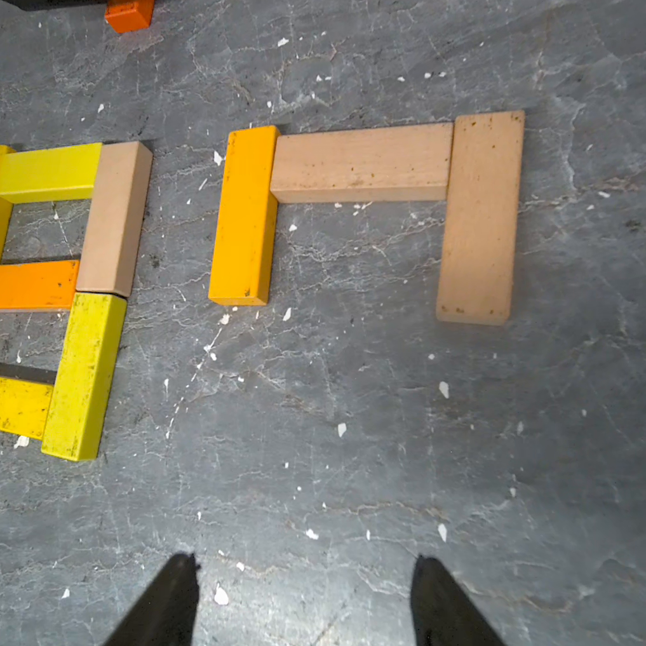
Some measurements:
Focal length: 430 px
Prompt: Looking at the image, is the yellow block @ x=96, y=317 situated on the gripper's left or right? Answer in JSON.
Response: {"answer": "left"}

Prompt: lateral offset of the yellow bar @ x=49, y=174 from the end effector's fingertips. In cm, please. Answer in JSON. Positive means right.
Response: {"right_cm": -17.6}

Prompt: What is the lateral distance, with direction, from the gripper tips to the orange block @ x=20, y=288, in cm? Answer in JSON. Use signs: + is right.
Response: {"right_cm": -18.9}

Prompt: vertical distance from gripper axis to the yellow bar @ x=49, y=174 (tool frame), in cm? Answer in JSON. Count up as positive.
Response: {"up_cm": 4.8}

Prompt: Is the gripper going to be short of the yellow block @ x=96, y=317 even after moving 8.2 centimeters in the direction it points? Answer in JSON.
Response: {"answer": true}

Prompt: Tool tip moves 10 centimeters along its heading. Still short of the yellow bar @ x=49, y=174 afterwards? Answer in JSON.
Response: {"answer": true}

